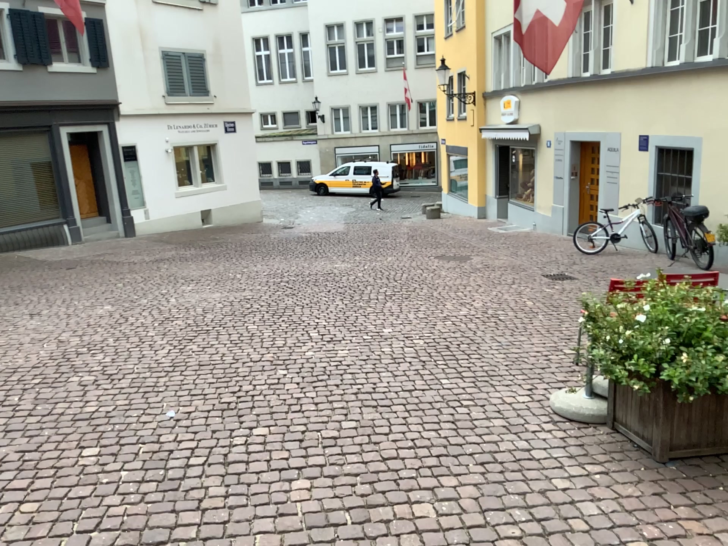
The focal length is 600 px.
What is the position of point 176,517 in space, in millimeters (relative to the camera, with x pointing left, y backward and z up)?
(826, -2740, -1112)

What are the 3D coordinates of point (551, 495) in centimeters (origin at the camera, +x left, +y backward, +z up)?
(-93, -288, -106)

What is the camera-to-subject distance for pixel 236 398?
4.33 m

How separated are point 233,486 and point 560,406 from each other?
209 cm

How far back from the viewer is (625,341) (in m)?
3.16

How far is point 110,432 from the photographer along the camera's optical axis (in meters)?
3.72

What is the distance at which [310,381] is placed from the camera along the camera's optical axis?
4707mm

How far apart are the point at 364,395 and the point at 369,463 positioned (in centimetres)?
112

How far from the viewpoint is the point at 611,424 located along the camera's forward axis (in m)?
3.63

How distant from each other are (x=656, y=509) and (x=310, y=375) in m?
2.74

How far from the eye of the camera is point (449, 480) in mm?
3049

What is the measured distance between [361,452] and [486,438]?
2.49ft

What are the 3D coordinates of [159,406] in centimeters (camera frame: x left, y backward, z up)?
(138, -417, -92)

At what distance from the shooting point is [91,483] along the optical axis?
121 inches

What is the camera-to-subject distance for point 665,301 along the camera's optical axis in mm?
3135

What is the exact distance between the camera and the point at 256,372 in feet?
16.2
